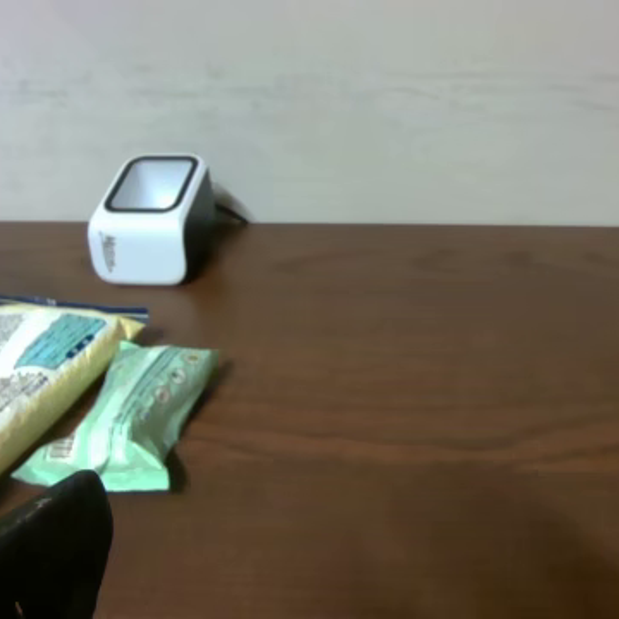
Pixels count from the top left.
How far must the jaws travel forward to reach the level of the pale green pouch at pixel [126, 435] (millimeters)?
159

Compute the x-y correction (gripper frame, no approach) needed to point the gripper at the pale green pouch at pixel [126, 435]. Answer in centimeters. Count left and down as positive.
13.0, 10.7

